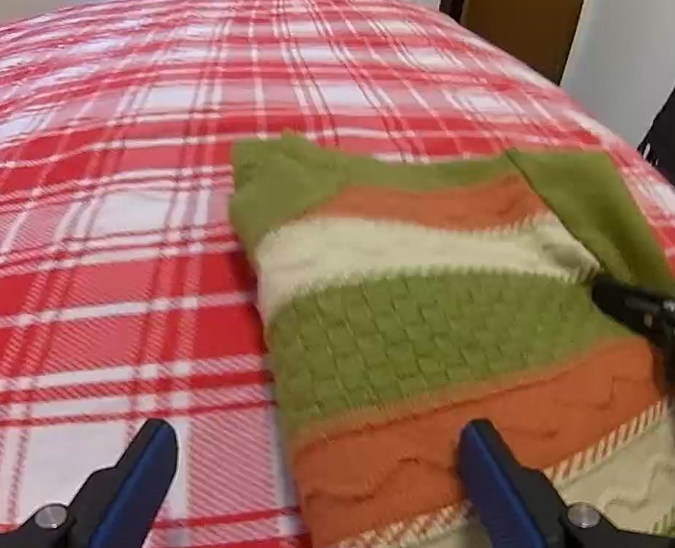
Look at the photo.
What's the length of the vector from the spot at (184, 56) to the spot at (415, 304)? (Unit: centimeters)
about 45.3 centimeters
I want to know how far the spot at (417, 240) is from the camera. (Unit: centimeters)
about 18.4 centimeters
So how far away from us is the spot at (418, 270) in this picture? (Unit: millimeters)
about 168 millimeters
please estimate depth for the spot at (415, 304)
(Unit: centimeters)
about 15.6 centimeters
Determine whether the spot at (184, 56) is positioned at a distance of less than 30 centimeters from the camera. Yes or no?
no
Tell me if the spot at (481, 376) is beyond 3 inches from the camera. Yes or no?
yes
